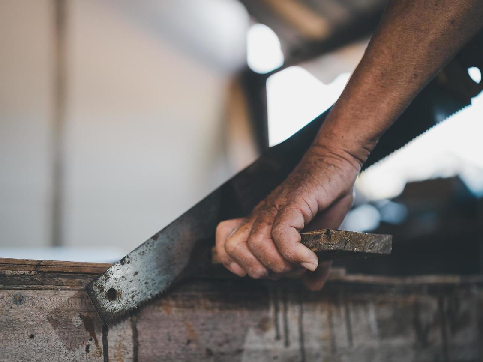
Of the hand saw @ (x=234, y=203) and the wooden plank @ (x=339, y=243), the more distant from the viewpoint is the hand saw.
The estimated length of the wooden plank @ (x=339, y=243) is twelve centimetres.
